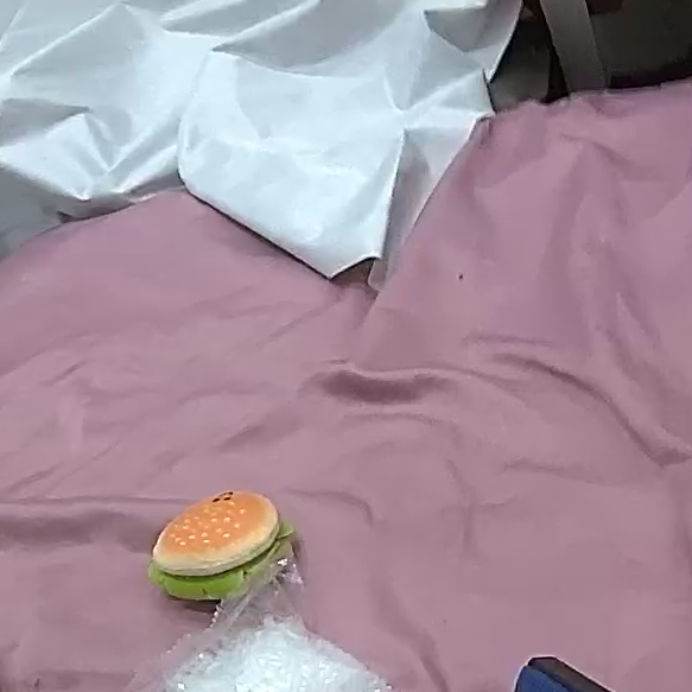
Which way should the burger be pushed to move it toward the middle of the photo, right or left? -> right
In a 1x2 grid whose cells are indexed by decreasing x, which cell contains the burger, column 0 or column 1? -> column 1
